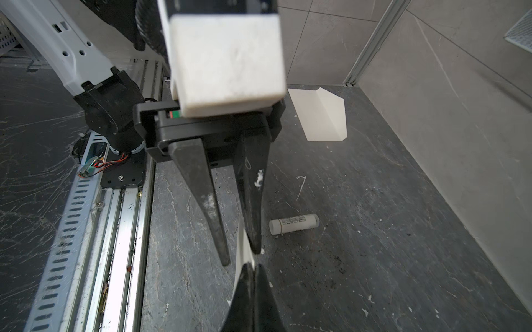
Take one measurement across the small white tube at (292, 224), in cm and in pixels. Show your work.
Physical span ~ 10.1 cm
Edges: (269, 228), (319, 220)
Span in the image = sqrt((319 - 269)**2 + (228 - 220)**2) = 51 px
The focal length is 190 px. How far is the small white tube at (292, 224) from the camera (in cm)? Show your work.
Distance = focal length * physical span / span in the image = 190 * 10.1 / 51 = 37.6 cm
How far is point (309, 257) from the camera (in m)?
0.349
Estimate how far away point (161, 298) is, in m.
0.282
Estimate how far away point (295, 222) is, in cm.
35.5
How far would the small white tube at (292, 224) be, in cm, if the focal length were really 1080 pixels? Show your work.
Distance = focal length * physical span / span in the image = 1080 * 10.1 / 51 = 213.9 cm
